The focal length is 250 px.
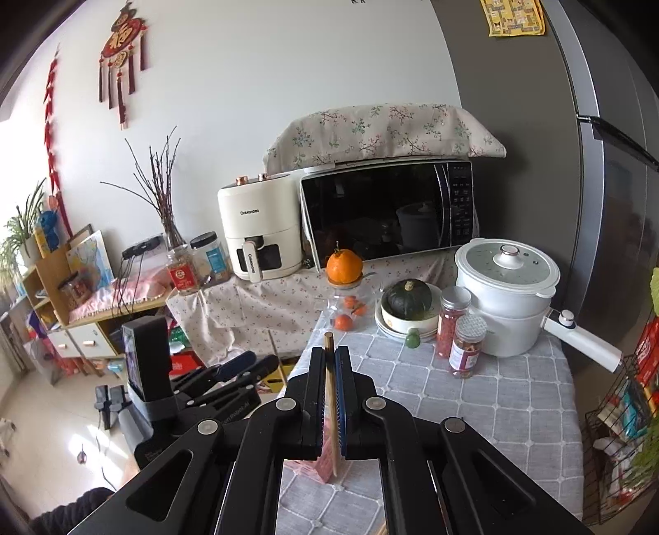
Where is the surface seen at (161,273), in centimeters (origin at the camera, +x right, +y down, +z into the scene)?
(-65.9, -6.2, 82.6)

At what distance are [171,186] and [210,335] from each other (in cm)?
59.8

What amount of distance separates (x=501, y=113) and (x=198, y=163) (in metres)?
1.029

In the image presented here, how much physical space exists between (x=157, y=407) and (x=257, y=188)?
0.584 meters

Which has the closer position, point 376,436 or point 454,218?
point 376,436

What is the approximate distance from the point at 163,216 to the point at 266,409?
3.204 feet

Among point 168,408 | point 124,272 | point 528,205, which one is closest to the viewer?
point 168,408

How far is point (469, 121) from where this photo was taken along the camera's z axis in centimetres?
44.1

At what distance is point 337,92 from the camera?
67.1cm

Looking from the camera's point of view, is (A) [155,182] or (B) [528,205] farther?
(A) [155,182]

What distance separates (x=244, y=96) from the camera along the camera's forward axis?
0.655m

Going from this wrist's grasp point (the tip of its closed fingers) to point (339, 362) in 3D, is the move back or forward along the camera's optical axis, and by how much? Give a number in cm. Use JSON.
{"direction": "back", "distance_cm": 2.3}

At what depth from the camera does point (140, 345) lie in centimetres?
13.1

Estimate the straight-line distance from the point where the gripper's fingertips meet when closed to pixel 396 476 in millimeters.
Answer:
81

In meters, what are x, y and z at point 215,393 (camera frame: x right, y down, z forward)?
(-0.099, 0.088, 0.187)

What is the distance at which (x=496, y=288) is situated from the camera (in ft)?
1.180

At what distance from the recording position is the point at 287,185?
25.50 inches

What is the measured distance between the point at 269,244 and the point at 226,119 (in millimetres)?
517

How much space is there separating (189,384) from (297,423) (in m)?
0.202

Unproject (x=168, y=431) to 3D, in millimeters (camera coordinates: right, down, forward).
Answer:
(-117, 102, 134)

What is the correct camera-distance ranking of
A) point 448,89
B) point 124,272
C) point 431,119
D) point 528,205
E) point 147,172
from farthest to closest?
point 124,272
point 147,172
point 448,89
point 528,205
point 431,119

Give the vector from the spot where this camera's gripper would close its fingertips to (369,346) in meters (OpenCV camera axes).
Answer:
(0.082, 0.089, 0.419)

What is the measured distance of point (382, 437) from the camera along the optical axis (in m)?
0.069

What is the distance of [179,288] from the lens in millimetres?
709

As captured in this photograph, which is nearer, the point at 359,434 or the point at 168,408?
the point at 359,434

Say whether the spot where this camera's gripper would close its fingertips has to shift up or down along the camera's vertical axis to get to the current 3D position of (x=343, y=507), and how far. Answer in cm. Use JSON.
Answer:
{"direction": "down", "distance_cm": 27.4}

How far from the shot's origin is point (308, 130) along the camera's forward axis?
465 millimetres
